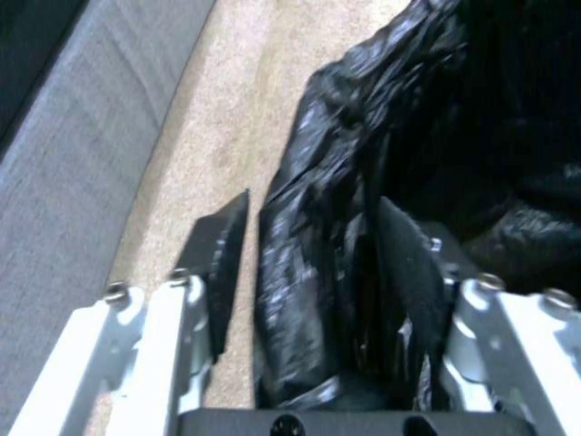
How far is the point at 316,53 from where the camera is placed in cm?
54.8

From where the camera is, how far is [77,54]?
360 millimetres

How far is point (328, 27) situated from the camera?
0.566 m

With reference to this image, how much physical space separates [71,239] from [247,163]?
0.830 feet

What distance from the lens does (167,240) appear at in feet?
1.500

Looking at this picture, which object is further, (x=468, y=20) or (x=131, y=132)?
(x=131, y=132)

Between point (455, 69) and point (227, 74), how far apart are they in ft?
1.593

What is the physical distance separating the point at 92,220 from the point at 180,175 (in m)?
0.139

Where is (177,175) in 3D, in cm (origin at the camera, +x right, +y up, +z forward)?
(-18.9, 5.5, 49.9)

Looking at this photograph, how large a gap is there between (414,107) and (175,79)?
0.513m

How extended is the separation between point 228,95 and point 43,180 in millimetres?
303

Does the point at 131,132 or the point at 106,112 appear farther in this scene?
the point at 131,132

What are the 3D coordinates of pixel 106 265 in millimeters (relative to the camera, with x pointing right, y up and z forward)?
(-270, -52, 433)

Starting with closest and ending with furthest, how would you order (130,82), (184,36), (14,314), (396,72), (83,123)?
1. (396,72)
2. (14,314)
3. (83,123)
4. (130,82)
5. (184,36)

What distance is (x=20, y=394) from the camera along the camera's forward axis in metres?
0.321

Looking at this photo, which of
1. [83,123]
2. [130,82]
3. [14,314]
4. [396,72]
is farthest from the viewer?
[130,82]

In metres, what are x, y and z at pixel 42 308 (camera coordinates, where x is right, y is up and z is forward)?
(-0.288, -0.078, 0.342)

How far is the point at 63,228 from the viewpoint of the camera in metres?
0.363

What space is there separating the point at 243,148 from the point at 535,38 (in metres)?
0.400

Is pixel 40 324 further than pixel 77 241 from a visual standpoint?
No

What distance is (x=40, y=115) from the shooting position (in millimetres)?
328

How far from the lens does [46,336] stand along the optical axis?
0.348 meters

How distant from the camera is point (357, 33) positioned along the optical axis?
21.70 inches
